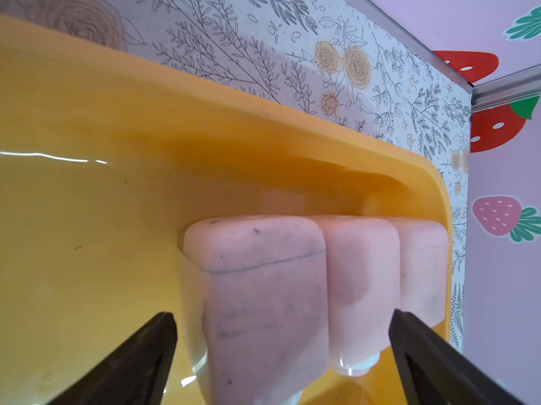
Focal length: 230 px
* **the yellow tray @ (66, 227) depth value:** 120 mm
* **pixel (30, 69) z-depth:** 68 mm
* **pixel (107, 100) depth estimate:** 84 mm
